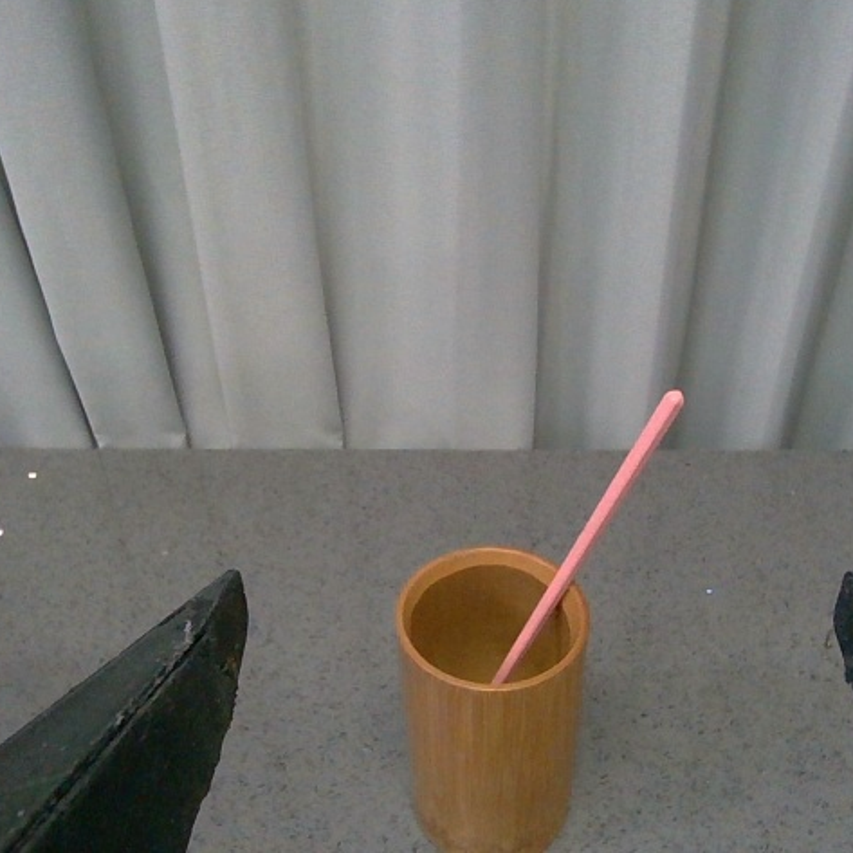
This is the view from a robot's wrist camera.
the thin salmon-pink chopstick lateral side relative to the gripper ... right
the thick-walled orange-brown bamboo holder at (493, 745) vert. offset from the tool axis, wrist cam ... down 0.18 meters
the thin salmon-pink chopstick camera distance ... 0.29 meters
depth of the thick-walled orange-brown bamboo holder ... 0.28 meters
